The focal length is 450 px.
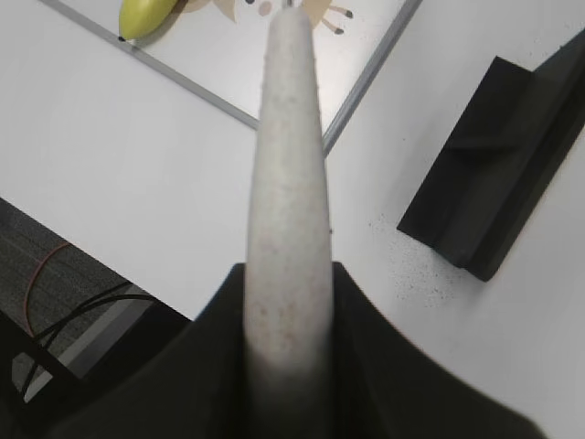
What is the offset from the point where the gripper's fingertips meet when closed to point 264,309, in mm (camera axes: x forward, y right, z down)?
(-34, -5, -5)

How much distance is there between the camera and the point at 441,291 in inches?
14.24

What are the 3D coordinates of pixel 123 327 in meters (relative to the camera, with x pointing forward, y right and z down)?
(0.842, -0.319, 0.233)

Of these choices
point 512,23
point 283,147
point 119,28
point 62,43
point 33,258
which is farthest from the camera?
point 33,258

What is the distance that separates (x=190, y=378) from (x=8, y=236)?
56.81 inches

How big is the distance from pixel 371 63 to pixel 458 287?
19.4 cm

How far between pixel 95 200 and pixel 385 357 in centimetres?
40.3

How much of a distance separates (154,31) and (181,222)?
174mm

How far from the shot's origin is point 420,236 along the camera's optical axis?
362 millimetres

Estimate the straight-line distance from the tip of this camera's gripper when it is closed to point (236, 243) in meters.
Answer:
0.279

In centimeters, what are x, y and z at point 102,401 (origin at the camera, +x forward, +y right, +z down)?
(6.4, -2.7, 2.8)

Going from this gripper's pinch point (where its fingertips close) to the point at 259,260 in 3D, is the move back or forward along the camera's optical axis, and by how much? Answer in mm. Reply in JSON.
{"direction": "back", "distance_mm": 31}

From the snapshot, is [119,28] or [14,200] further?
[14,200]

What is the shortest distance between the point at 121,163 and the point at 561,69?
354mm

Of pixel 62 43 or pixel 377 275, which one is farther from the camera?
pixel 62 43

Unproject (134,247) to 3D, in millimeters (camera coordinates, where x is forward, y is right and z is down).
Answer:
(415, -147, 41)

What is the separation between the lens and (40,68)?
0.434m

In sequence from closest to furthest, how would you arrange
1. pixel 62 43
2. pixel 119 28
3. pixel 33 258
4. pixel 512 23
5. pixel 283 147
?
pixel 283 147, pixel 512 23, pixel 119 28, pixel 62 43, pixel 33 258

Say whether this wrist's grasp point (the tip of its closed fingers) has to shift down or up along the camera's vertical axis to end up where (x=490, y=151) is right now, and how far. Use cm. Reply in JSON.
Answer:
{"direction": "up", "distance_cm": 5.9}

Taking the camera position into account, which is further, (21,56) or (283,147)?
(21,56)

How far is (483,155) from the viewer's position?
1.034 feet

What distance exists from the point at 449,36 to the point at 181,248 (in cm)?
28.9

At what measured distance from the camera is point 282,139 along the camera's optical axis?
98mm

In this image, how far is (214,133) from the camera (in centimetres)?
40.0

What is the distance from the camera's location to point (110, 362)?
71.4 centimetres

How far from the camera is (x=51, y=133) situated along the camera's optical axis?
17.01 inches

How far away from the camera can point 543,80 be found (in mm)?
295
